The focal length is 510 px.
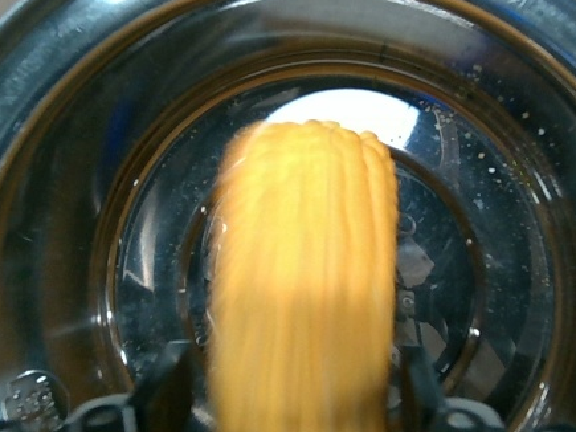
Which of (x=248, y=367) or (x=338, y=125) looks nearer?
(x=248, y=367)

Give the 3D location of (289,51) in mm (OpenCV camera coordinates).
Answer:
(1, -62, 189)

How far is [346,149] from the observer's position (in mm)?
166

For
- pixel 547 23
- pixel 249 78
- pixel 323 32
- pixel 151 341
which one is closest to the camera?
pixel 547 23

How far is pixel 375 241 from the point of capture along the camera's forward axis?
0.157 meters

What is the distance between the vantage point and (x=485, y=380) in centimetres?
21.1

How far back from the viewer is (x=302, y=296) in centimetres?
15.0

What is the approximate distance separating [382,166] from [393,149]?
48 mm

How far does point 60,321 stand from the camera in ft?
0.653

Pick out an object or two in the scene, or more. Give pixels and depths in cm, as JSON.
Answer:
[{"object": "corn", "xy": [303, 300], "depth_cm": 15.0}]

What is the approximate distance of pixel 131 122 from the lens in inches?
7.51

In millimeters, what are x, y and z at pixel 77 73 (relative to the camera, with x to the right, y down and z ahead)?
(-63, -43, 156)

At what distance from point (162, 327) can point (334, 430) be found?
0.105m

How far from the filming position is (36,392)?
0.186 meters

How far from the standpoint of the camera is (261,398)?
0.148m

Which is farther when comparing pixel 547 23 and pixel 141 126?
pixel 141 126

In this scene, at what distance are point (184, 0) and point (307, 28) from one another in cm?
4.5

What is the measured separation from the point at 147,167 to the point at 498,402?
0.564 ft
